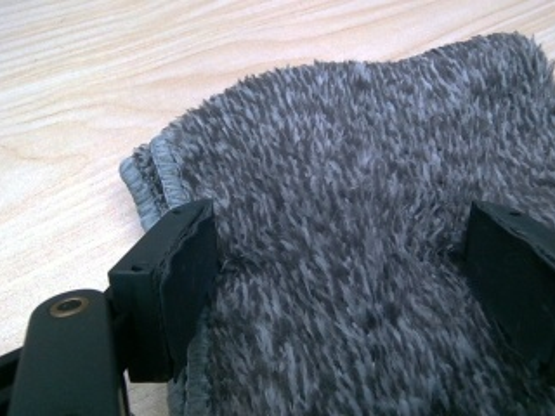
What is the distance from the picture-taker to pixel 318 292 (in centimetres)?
7.9

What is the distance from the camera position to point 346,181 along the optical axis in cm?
9.2

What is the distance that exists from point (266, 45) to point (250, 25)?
0.64 inches

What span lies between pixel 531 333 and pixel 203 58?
14.8 cm

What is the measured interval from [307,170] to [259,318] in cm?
3.7

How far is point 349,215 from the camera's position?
87 millimetres

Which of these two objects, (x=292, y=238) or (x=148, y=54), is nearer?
(x=292, y=238)

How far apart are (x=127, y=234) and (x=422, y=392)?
3.62 inches

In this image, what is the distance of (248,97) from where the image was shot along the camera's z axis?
4.10 inches

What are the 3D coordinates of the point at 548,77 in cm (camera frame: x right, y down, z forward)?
(8.1, -3.9, 10.5)

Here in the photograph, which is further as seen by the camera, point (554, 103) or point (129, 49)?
point (129, 49)

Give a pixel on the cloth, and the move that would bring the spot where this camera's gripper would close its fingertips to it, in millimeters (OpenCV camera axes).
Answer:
[358,234], offset (-1, -1, -27)

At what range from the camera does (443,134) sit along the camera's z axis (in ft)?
0.325

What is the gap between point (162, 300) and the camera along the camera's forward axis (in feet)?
0.213

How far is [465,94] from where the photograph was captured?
10.2 cm

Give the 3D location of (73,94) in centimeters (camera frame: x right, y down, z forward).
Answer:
(-7.8, -4.4, 15.1)

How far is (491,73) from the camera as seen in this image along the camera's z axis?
10.2 cm
